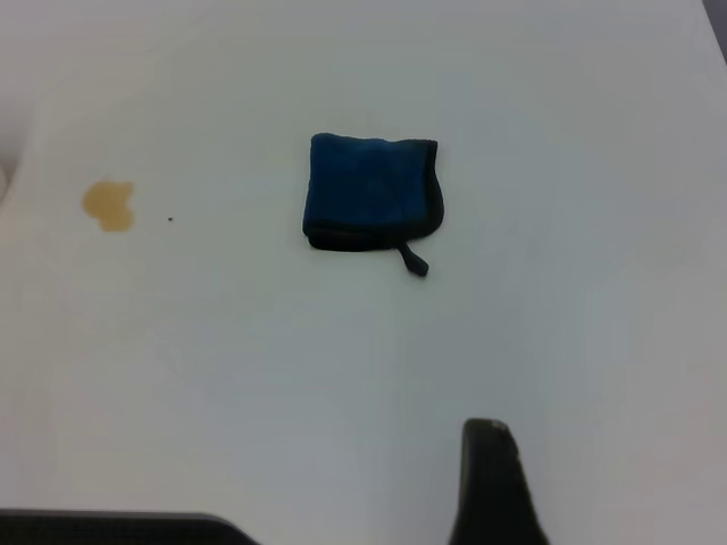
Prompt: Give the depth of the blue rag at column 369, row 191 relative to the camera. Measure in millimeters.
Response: 584 mm

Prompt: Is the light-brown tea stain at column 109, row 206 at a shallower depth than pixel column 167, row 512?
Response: No

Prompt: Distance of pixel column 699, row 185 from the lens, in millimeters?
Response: 604 mm

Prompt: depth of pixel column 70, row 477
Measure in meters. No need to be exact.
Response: 0.47 m

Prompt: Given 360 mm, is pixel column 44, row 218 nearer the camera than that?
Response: No

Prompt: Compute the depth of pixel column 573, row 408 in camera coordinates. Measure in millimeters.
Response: 496 mm

